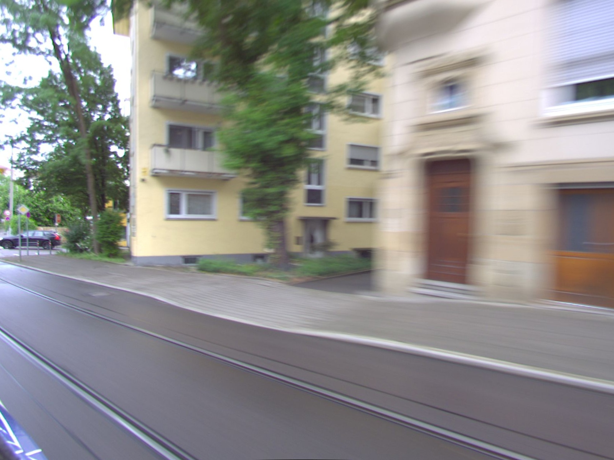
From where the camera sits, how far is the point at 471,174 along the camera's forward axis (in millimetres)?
7864

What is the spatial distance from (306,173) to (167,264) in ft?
29.3

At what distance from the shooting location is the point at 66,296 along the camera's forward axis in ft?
32.8

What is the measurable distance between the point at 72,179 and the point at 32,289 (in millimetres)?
16115

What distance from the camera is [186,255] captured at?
17.6 metres

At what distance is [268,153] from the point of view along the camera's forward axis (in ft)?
36.7

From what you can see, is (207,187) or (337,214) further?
(337,214)

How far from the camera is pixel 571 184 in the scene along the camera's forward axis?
21.6 ft

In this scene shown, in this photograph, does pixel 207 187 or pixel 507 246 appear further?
pixel 207 187

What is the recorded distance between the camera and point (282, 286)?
35.4 feet

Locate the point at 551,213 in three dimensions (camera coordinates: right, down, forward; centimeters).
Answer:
(435, -29, 683)

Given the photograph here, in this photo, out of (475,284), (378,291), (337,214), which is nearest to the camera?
(475,284)

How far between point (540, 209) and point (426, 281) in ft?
9.00

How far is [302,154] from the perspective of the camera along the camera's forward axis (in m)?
11.4

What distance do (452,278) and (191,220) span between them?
1285cm

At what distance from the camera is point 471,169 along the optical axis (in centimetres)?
785

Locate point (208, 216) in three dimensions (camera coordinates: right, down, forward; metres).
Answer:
(-4.73, -0.64, 18.41)

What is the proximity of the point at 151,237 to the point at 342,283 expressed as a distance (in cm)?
965

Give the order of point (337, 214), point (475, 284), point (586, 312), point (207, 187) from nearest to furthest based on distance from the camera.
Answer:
point (586, 312) < point (475, 284) < point (207, 187) < point (337, 214)

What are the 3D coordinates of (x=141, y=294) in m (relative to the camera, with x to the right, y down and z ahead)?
(-4.29, 1.63, 9.92)

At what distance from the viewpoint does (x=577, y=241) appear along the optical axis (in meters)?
6.67

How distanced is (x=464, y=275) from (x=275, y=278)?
18.6 ft

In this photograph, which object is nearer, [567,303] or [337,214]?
[567,303]
